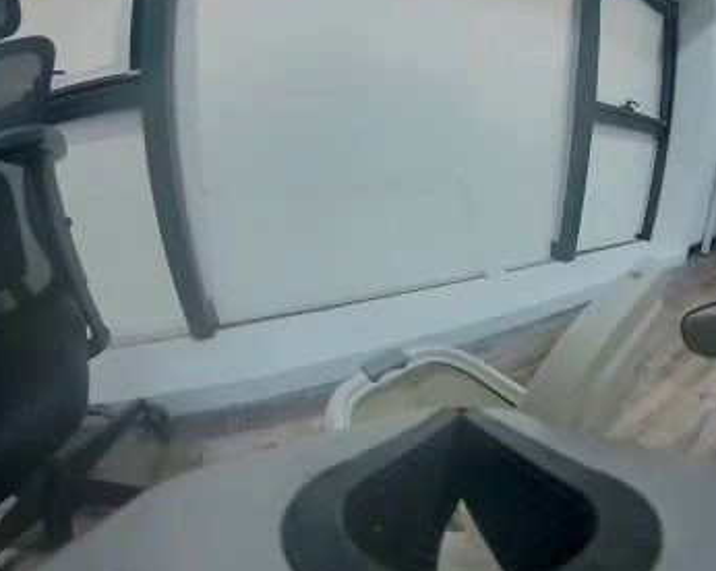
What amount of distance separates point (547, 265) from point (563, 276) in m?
0.142

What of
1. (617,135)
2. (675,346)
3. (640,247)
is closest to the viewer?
(675,346)

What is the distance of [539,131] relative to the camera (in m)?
1.152

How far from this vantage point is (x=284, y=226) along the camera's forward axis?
3.697 ft

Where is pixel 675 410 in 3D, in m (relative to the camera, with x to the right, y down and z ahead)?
(0.918, 0.429, 0.608)

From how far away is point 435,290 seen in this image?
129.1 centimetres

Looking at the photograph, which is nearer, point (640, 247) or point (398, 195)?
point (398, 195)

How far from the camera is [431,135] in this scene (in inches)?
42.70

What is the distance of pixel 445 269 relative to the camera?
1.336m

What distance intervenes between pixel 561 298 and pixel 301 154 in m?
1.175

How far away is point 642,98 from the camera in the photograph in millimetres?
1156

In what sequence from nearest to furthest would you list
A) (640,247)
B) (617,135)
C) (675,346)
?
(675,346)
(617,135)
(640,247)

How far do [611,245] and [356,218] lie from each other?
1653 millimetres

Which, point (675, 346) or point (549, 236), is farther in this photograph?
point (549, 236)

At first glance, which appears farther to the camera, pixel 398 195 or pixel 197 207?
pixel 398 195

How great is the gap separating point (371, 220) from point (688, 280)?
190.3cm

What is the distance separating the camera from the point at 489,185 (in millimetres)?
1213

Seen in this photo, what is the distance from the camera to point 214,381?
0.936 m

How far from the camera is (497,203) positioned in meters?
1.262

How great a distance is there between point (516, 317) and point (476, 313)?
0.549 feet

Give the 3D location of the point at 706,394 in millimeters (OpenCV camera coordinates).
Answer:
(1098, 416, 600)

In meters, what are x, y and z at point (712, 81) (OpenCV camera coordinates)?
(2.075, -1.257, 0.851)

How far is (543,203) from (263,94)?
1303mm
